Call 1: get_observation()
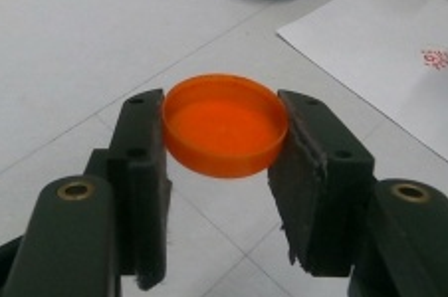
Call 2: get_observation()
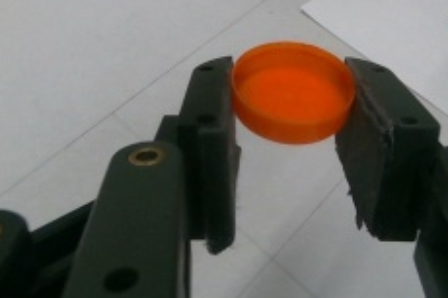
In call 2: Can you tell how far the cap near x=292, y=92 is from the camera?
86 millimetres.
